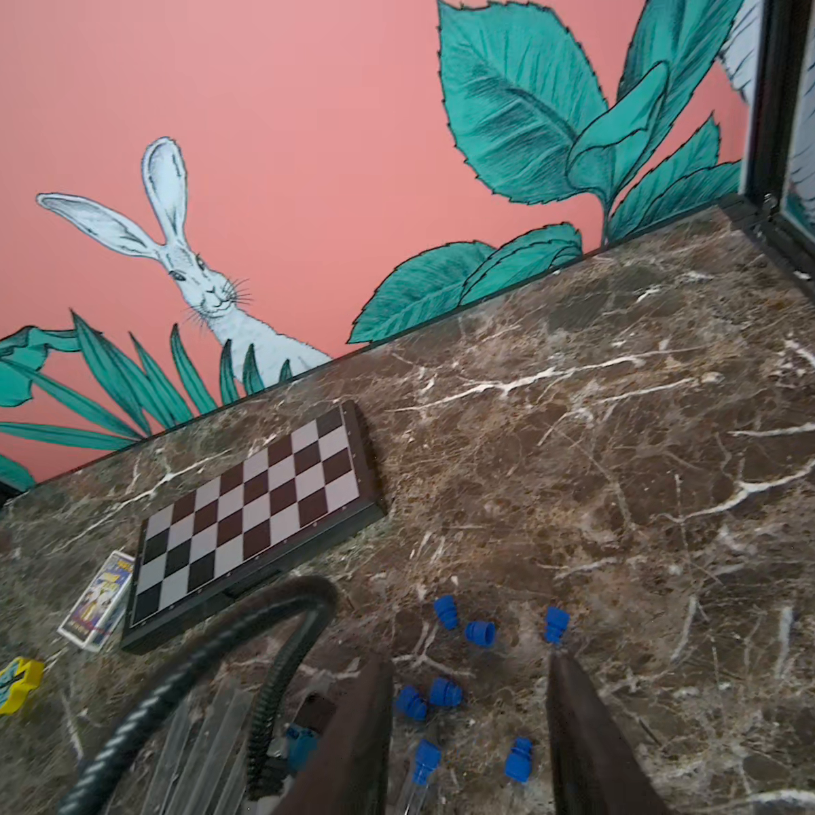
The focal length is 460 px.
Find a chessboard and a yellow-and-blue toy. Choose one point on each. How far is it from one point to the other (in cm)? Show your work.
Chessboard: at (295, 499), depth ≈ 46.2 cm
Yellow-and-blue toy: at (18, 677), depth ≈ 48.0 cm
Difference in the image plane ≈ 34.8 cm
Depth difference = 48.0 − 46.2 = 1.8 cm
Straight-line distance = √(difference in the image plane² + depth difference²) = √(34.8² + 1.8²) = 34.8 cm
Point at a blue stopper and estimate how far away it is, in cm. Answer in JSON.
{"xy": [480, 632], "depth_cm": 33.6}
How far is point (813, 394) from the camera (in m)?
0.364
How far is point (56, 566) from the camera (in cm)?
58.7
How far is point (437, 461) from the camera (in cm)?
46.2
